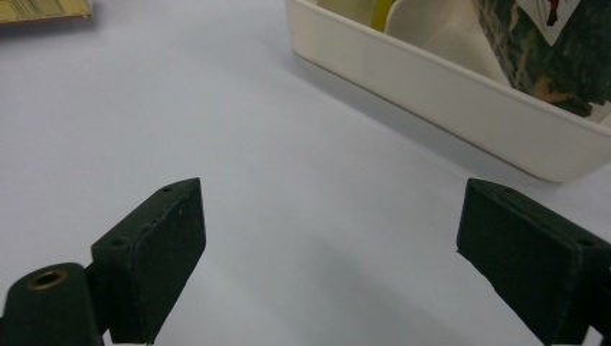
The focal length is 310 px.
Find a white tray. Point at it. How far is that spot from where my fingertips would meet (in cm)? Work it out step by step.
Where the fingertips would meet: pixel (329, 191), depth ≈ 11.2 cm
White tray: pixel (552, 143), depth ≈ 15.7 cm
Ahead = object depth - fingertip depth = 15.7 - 11.2 = 4.5 cm
Right of the fingertips ≈ 11.7 cm
Down from the fingertips ≈ -2.1 cm
Distance = sqrt(ahead^2 + right^2 + down^2) = sqrt(4.5^2 + 11.7^2 + (-2.1)^2) = 12.7 cm
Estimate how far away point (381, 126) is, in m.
0.20
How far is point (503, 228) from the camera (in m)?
0.08
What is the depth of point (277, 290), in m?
0.14
